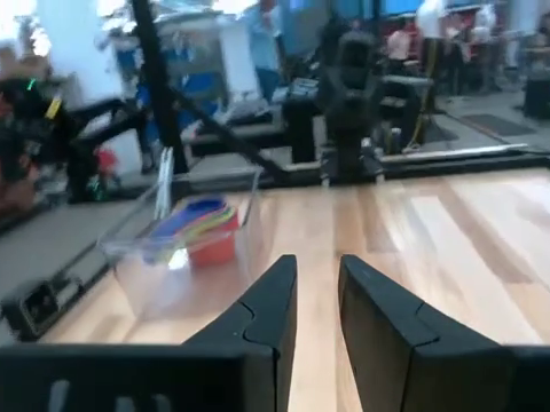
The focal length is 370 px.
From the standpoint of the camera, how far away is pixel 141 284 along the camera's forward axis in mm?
396

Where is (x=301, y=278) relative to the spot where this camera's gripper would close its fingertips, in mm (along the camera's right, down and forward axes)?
(20, 70, 343)

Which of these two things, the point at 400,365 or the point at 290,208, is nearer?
the point at 400,365

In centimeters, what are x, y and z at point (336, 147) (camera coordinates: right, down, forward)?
(12.2, -11.7, 73.7)

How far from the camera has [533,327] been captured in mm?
318

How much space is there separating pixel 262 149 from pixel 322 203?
494 mm

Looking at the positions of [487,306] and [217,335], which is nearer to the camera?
[217,335]

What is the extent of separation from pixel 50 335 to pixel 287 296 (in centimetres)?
43.9

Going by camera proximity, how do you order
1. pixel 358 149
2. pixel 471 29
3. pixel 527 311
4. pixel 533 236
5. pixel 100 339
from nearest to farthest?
pixel 527 311 → pixel 100 339 → pixel 533 236 → pixel 358 149 → pixel 471 29

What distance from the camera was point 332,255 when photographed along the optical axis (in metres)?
0.492

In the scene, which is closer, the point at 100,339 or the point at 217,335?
the point at 217,335

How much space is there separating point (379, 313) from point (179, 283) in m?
0.360

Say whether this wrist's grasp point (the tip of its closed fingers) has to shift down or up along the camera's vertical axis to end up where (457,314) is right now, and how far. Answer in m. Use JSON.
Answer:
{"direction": "down", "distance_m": 0.085}

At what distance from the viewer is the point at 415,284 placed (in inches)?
15.93

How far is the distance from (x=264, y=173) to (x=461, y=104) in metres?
4.168

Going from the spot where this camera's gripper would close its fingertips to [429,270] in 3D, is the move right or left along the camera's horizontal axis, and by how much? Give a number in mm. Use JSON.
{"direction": "right", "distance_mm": 166}

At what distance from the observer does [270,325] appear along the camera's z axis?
0.213 ft

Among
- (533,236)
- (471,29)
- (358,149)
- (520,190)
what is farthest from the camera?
(471,29)

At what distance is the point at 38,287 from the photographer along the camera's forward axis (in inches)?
16.27

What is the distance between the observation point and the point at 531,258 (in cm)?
41.7

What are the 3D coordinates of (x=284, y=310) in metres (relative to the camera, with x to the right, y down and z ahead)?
(0.002, 0.020, 0.071)

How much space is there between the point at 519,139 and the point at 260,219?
3.335m

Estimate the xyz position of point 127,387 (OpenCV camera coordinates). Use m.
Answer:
(-0.014, 0.017, 0.035)

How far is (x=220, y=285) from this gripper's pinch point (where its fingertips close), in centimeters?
33.9

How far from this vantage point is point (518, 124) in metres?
3.561

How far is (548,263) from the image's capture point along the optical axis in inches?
15.78

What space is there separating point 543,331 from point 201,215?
383 millimetres
